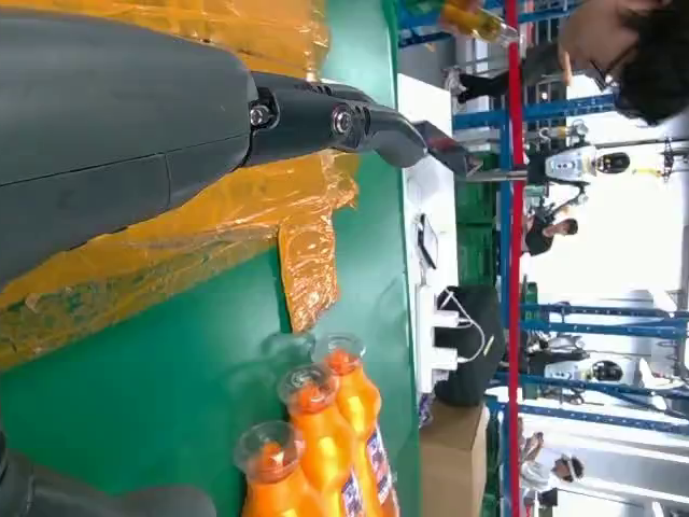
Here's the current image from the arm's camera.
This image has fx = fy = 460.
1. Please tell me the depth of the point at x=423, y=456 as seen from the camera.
100.7 centimetres.
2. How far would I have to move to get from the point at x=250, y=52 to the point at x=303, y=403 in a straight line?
34.7 centimetres.
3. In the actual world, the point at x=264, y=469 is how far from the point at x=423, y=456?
69.8 centimetres.
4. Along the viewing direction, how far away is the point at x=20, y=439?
23.5 centimetres.
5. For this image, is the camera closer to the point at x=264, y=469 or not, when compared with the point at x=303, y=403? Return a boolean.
True
